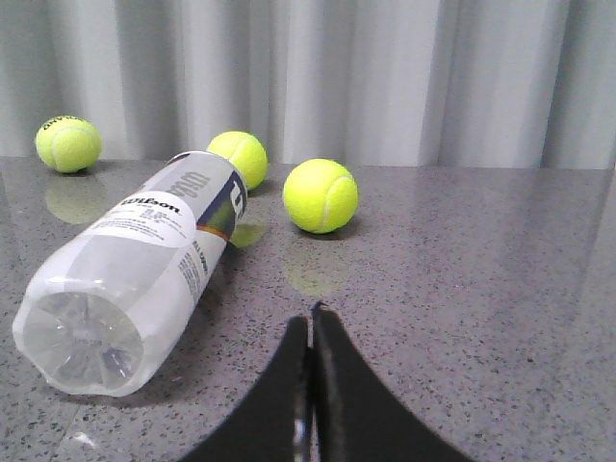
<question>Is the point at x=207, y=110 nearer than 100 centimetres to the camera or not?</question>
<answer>Yes</answer>
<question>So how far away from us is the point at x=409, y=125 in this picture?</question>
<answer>64.9 centimetres</answer>
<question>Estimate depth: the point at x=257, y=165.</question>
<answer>51.3 centimetres</answer>
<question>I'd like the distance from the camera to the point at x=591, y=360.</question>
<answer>27.6 centimetres</answer>
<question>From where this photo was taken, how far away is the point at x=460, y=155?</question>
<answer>68.2 centimetres</answer>
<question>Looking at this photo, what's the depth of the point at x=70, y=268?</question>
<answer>21.5 centimetres</answer>
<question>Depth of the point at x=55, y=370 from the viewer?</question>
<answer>22.3 centimetres</answer>
